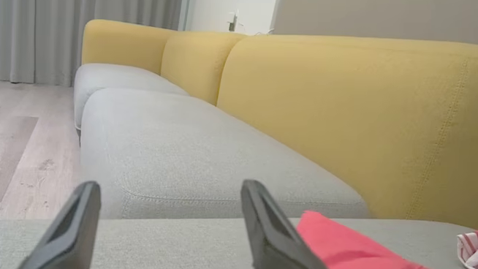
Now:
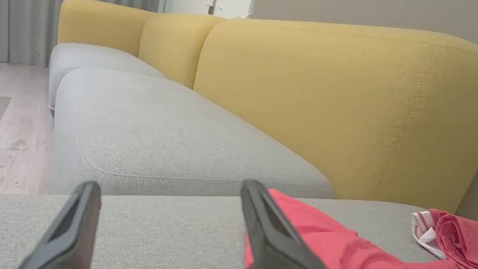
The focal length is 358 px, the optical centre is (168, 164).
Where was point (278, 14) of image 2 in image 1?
[301, 28]
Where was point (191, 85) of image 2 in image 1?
[215, 102]
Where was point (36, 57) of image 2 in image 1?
[61, 77]
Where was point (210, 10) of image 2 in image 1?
[231, 27]
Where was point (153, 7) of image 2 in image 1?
[174, 26]
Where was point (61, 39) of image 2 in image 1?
[85, 60]
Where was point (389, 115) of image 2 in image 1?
[424, 131]
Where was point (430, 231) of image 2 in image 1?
[477, 254]
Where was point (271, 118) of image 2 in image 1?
[298, 134]
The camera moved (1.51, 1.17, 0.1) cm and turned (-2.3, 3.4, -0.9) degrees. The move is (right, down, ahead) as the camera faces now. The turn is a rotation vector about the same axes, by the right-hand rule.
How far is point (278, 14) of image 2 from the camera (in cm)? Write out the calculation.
In image 1: (301, 28)
Lens distortion: small
Without the rotation = (301, 28) rotated by (2.3, -3.4, 0.9) degrees = (281, 16)
Disparity in x = 281 - 278 = 3 px, too small to triangulate
Depth by eye ≈ 162.1 cm
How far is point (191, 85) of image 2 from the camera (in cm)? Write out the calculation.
In image 1: (215, 102)
Lens distortion: small
Without the rotation = (215, 102) rotated by (2.3, -3.4, 0.9) degrees = (195, 88)
Disparity in x = 195 - 191 = 4 px, too small to triangulate
Depth by eye ≈ 171.7 cm
